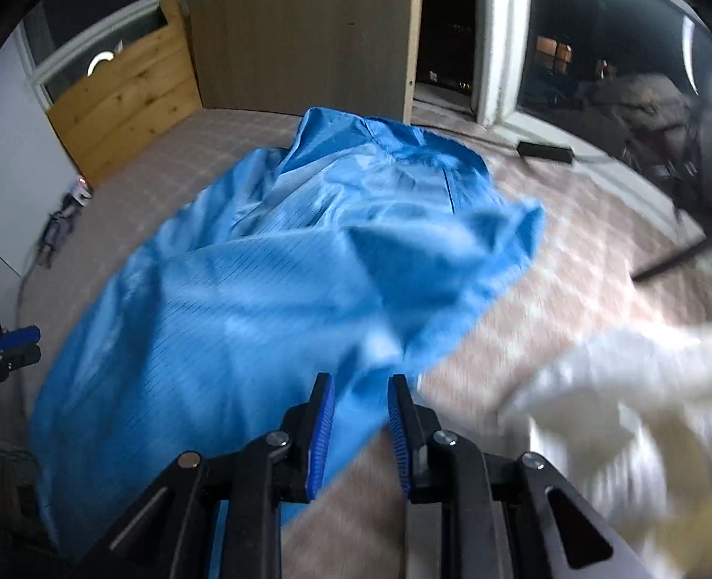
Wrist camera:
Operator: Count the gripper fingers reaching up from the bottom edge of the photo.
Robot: Two gripper fingers
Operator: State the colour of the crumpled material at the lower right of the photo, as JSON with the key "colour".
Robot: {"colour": "white"}
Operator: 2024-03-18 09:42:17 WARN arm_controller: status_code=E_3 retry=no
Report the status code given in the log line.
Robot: The status code is E_3.
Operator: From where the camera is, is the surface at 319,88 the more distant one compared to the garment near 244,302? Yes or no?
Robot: yes
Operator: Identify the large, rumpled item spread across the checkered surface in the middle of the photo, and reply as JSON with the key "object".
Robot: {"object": "piece of fabric, likely a garment"}
